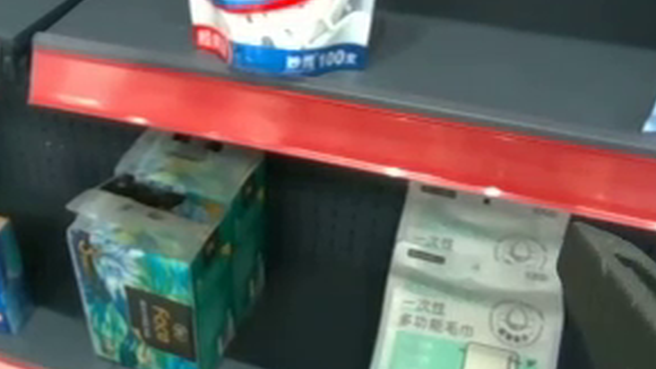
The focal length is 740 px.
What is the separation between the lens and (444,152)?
1.544 feet

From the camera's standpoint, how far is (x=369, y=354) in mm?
796

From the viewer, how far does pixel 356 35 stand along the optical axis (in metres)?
0.499

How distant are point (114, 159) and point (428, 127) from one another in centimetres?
49.3

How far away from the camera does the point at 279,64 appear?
48.4cm

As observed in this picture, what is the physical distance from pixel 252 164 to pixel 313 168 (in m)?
0.097

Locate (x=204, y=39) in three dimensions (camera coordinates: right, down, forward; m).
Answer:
(-0.085, -0.097, 0.510)

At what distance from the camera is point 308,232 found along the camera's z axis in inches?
34.37

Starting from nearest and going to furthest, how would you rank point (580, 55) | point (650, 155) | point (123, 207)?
point (650, 155) → point (580, 55) → point (123, 207)

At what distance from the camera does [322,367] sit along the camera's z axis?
0.776 meters

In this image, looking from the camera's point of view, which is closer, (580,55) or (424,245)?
(580,55)

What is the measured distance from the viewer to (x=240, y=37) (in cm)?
48.3

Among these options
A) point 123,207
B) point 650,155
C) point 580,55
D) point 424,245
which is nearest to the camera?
point 650,155

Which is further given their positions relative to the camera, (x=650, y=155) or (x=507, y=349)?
(x=507, y=349)

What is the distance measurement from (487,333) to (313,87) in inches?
13.99

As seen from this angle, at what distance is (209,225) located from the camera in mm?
667

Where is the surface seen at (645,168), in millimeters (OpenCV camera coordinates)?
(177, -7, 455)

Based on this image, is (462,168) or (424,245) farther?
(424,245)

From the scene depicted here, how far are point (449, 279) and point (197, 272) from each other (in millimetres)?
253

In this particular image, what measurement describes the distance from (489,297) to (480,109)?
31.7cm

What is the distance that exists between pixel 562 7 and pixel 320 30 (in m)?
0.222

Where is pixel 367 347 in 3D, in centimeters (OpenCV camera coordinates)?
(4.1, 17.7, 80.3)

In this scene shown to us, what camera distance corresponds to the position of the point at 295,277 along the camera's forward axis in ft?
2.850
